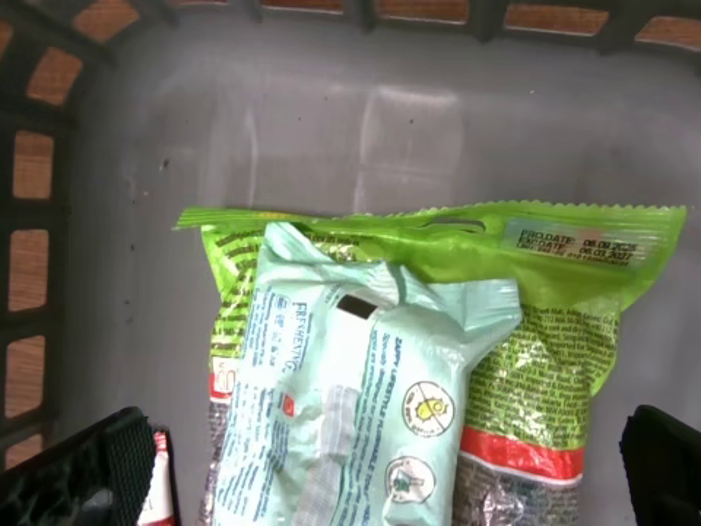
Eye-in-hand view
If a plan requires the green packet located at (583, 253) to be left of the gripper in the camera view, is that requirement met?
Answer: no
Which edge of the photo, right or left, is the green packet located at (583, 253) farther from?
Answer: left
